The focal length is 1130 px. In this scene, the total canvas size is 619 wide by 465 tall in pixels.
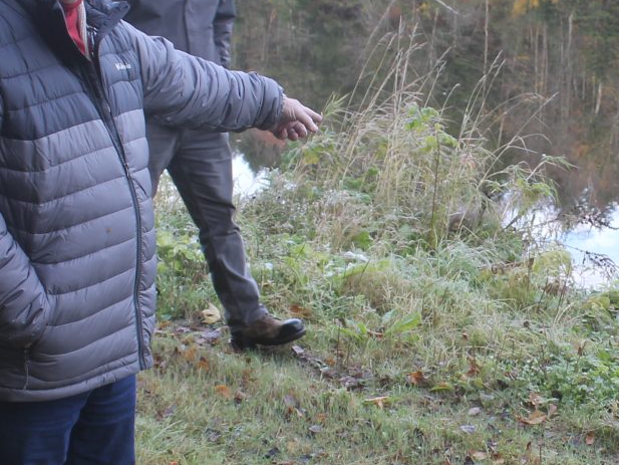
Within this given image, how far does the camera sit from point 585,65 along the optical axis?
20.7 m

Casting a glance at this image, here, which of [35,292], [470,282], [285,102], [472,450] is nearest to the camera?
[35,292]

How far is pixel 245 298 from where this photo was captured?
5.73 meters

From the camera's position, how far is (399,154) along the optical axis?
912 cm

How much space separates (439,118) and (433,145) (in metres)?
0.78

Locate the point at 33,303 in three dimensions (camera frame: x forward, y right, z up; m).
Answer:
(2.63, -0.60, -0.16)

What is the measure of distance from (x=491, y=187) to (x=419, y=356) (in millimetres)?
4146

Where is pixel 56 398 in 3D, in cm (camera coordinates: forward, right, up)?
(276, -58, -39)

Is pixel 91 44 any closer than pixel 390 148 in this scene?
Yes

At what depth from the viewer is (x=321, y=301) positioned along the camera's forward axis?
654 centimetres

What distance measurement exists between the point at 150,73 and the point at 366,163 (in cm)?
640

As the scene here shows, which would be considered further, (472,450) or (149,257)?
(472,450)

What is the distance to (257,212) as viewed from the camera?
9047mm

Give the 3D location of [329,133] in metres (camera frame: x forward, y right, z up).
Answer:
(10.59, 0.20, 0.91)

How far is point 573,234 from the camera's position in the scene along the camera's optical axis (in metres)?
10.5

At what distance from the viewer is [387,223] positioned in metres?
8.55

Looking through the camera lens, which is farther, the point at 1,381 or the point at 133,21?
the point at 133,21

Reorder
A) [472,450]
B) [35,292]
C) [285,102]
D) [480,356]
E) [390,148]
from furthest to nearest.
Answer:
[390,148] > [480,356] > [472,450] > [285,102] > [35,292]

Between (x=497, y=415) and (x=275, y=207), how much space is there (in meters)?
4.09

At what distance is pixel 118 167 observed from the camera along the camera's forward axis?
9.33 ft

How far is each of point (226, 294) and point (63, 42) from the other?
3098mm

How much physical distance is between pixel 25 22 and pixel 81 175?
36 cm

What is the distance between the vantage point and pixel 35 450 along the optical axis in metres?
2.80
